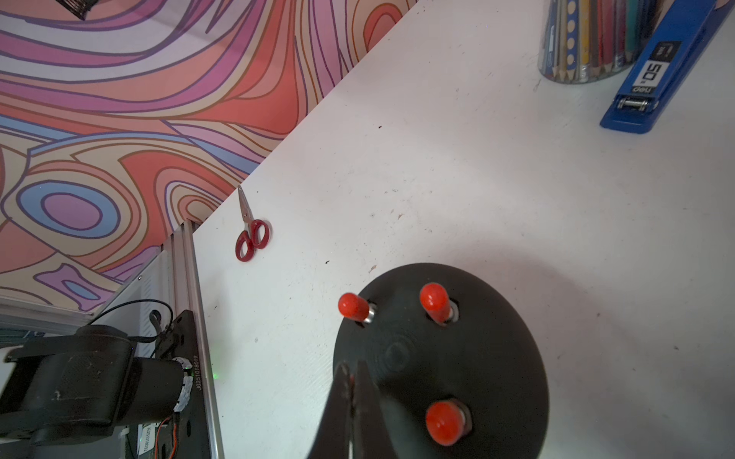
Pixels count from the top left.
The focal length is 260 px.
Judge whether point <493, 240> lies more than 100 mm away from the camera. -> Yes.
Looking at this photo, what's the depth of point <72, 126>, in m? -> It's about 0.377 m away.
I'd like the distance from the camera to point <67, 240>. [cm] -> Approximately 45.5 cm.
